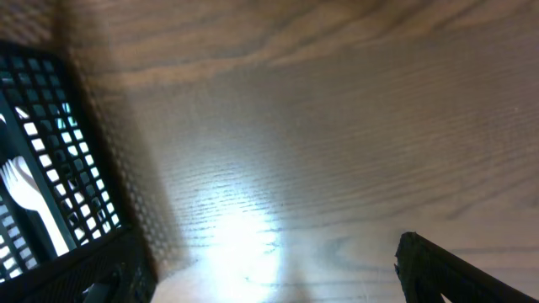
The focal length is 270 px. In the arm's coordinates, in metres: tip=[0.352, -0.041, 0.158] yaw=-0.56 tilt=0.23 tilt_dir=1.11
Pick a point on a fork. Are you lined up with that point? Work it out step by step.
Fork: pixel (27, 196)
Spot straight below the gripper: (272, 151)
Gap right in the picture ~ -0.238 m
Gap up in the picture ~ -0.043 m
Picture right, in the arm's axes = (cos(yaw), sin(yaw)) = (cos(-0.56), sin(-0.56)) = (0.847, -0.531)
Picture up, in the arm's axes = (-sin(yaw), cos(yaw)) = (0.531, 0.847)
Move = gap right * picture right + gap up * picture up = -0.238 * (0.847, -0.531) + (-0.043) * (0.531, 0.847) = (-0.224, 0.090) m
New position = tip + move = (0.352, -0.041) + (-0.224, 0.090) = (0.128, 0.049) m
Length of the move = sqrt((-0.224)**2 + 0.090**2) = 0.241 m
Lined up (within 0.02 m)? 0.241 >= 0.02, so no
